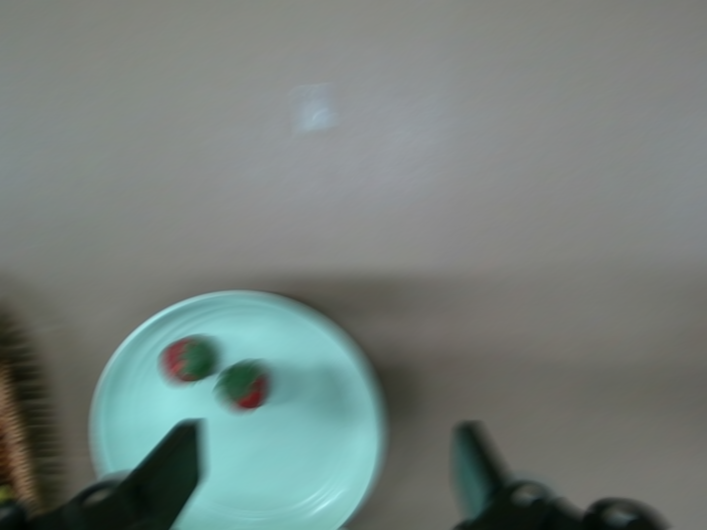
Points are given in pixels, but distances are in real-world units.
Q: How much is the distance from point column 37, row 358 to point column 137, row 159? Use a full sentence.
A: Going straight from point column 37, row 358 to point column 137, row 159 covers 164 mm.
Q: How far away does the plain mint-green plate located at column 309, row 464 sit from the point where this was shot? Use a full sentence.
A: The distance from the camera to the plain mint-green plate located at column 309, row 464 comes out to 316 mm.
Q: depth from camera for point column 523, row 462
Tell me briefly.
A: The depth at point column 523, row 462 is 323 mm.
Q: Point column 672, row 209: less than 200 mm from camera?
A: No.
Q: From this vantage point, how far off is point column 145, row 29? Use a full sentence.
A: From where the picture was taken, point column 145, row 29 is about 283 mm away.
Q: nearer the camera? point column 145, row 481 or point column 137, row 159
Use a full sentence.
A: When point column 145, row 481 and point column 137, row 159 are compared by distance to the camera, the closer is point column 145, row 481.
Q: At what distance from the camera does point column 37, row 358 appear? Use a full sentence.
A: In this image, the depth of point column 37, row 358 is roughly 310 mm.
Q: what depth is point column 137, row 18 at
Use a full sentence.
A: By my estimate, point column 137, row 18 is 282 mm from the camera.
